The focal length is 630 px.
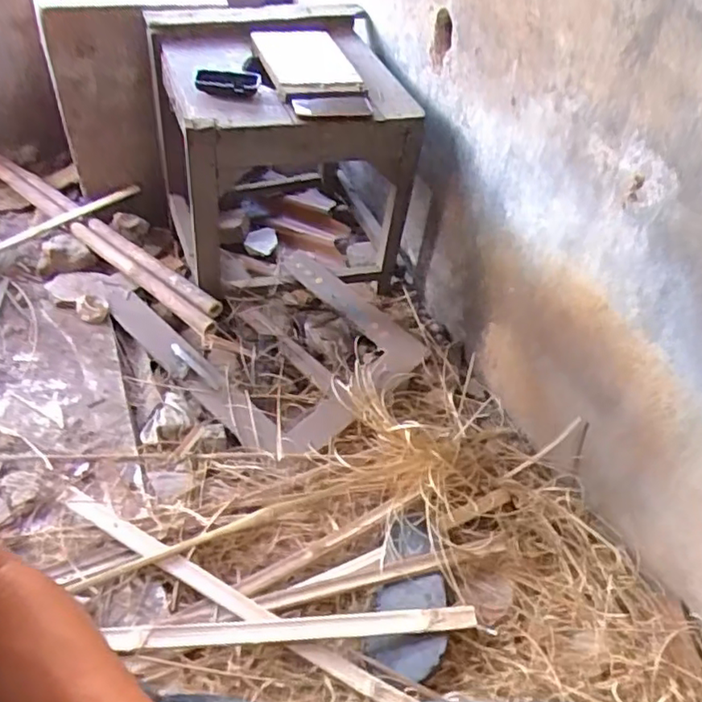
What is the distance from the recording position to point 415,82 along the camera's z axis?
122.7cm

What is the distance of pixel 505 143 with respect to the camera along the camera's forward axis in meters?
0.984

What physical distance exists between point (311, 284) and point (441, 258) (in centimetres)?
27.9

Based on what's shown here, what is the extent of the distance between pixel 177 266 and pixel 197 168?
34.0cm

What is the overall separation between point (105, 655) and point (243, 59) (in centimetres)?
117.6

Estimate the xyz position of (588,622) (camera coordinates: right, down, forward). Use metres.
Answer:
(0.324, 0.370, 0.846)

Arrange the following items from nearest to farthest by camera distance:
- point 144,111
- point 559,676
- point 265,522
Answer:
point 559,676 → point 265,522 → point 144,111

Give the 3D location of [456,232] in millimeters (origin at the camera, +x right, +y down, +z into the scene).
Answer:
(209, -234, 1227)

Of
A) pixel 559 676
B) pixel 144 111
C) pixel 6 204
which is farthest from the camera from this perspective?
pixel 6 204

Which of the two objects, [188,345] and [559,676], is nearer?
[559,676]

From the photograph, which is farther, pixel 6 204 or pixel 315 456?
pixel 6 204

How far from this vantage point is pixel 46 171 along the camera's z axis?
1.716 meters

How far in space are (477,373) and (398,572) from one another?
1.507 feet

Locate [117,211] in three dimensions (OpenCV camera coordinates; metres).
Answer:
(-0.571, -0.341, 1.545)

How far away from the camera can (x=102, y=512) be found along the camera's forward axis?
0.919 meters

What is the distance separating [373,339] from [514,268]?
1.059 feet

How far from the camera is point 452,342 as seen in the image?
126.5 cm

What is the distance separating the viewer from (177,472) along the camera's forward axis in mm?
1017

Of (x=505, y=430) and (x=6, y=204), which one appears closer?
(x=505, y=430)

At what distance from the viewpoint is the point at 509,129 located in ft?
3.146

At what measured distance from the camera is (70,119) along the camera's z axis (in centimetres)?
145.1

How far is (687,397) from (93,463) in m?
0.882

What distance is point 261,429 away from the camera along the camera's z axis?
1095mm
